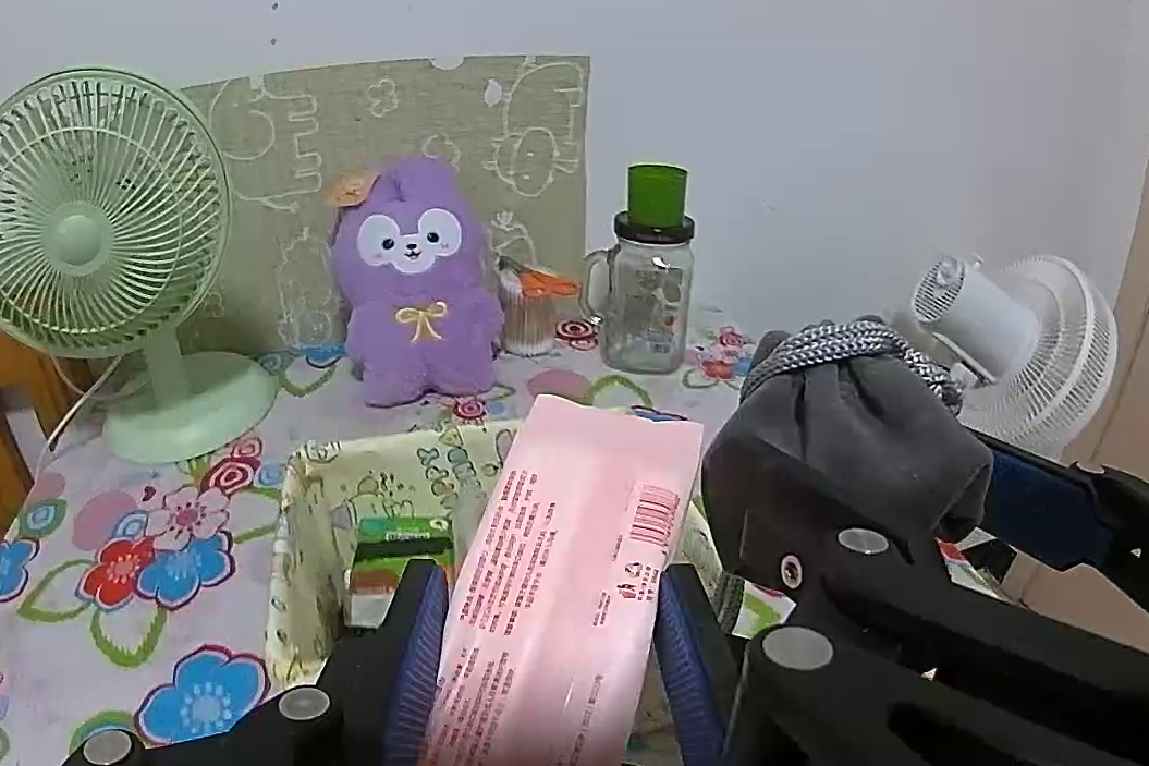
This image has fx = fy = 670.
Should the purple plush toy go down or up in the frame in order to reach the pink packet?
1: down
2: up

1

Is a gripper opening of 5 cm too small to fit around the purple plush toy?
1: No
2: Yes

2

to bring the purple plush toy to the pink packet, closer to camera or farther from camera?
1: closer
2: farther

1

